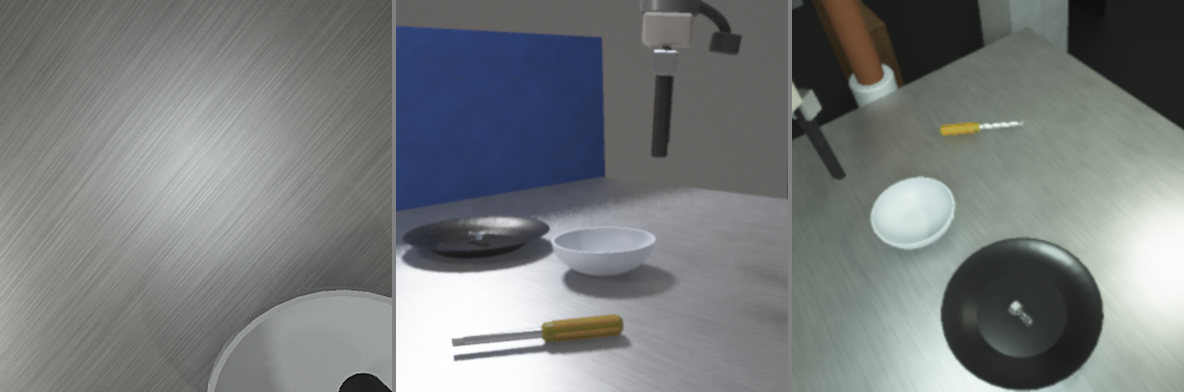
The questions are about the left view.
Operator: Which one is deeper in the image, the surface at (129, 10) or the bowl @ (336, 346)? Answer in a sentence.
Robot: Of the bowl @ (336, 346) and the surface at (129, 10), the camera is farther from the bowl @ (336, 346).
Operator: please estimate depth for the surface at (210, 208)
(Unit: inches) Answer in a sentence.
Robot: Along the camera's viewing axis, the surface at (210, 208) is 10.1 in out.
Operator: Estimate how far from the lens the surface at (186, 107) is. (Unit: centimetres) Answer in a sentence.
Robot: The distance from the camera to the surface at (186, 107) is 24.6 cm.
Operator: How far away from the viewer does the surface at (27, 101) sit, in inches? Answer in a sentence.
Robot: The z-distance from the camera to the surface at (27, 101) is 9.4 in.
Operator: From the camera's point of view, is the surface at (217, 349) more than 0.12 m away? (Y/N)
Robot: Y.
